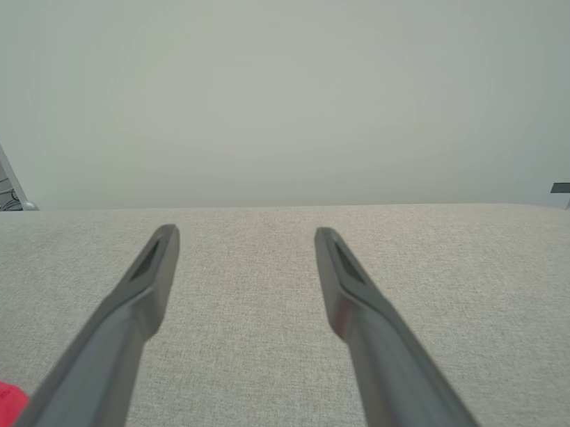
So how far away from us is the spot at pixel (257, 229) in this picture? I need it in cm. That's 42.9 centimeters.
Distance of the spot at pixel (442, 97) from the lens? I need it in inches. Looks like 23.1 inches.
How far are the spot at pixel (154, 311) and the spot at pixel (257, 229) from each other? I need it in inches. 13.7 inches or so.
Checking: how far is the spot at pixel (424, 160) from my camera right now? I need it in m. Close to 0.649 meters.
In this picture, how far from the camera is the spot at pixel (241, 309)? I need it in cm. The depth is 30.8 centimeters.
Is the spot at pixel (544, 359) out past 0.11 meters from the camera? yes
